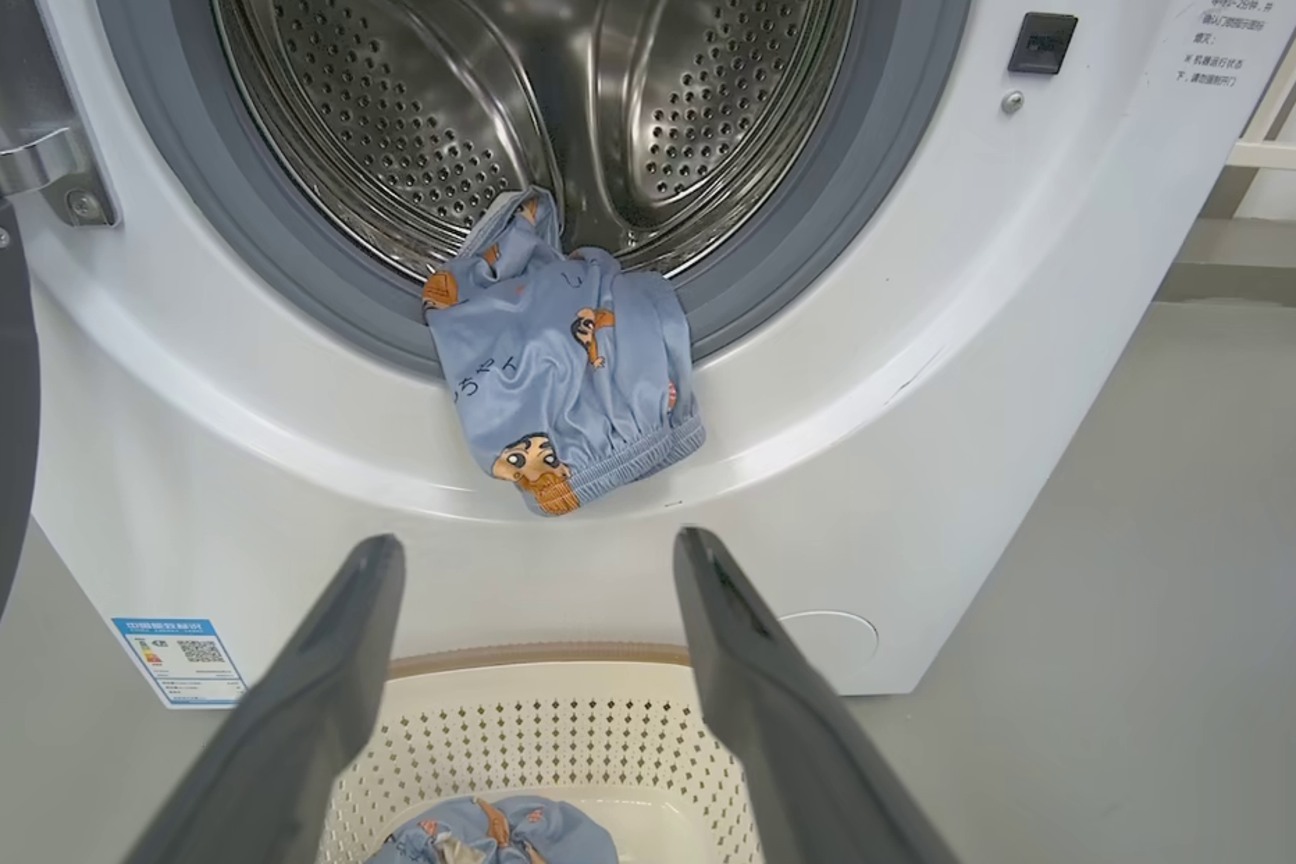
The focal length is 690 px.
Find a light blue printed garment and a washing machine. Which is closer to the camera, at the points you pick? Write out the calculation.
Light blue printed garment: at (563, 333), depth: about 30.8 cm
Washing machine: at (81, 180), depth: about 26.5 cm
Comparison: 26.5 < 30.8
Closer to the camera: washing machine
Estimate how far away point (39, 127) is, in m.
0.247
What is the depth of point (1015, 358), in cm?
31.4
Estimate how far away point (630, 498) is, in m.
0.371
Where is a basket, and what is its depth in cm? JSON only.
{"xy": [581, 733], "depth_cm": 43.8}
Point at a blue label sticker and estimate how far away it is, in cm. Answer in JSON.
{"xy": [174, 646], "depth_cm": 43.3}
